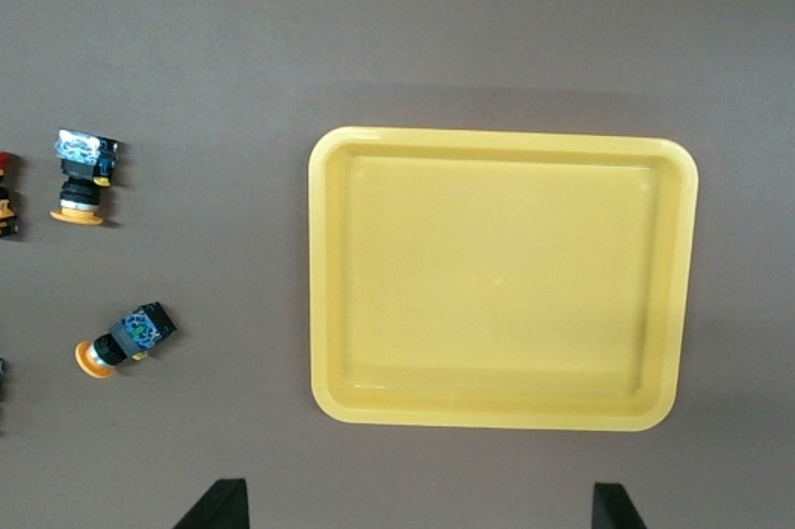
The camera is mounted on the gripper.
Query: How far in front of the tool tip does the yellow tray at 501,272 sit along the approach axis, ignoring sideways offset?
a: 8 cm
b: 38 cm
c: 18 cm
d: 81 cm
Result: b
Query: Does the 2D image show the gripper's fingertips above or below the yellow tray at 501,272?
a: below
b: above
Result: a
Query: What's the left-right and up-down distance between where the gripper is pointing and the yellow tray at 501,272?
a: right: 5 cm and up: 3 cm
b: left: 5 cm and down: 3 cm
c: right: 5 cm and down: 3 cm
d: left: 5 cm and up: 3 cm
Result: a
